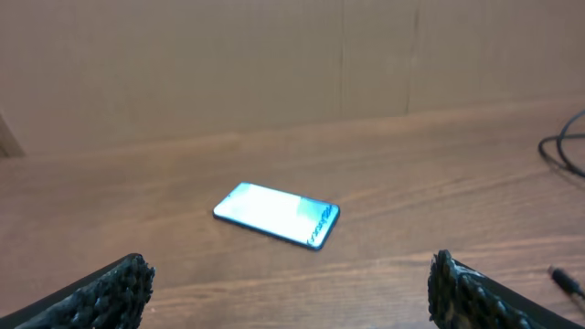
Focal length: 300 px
how far left-right is the phone relative to the hand Answer: left: 0.5 centimetres
How much reach is still needed along the approach axis to get level with the phone? Answer: 23.9 centimetres
